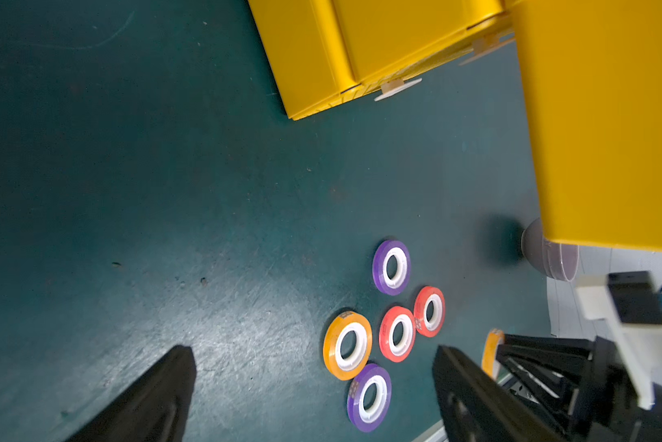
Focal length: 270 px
Depth-wise, along the approach, the purple roll at (366, 418) lies in front of the fingers by 83 mm.
The purple roll at (366, 418) lies to the gripper's right.
In the wrist view, the vertical jog that puts the tool tip in line with the purple roll at (366, 418) is 193 mm down.
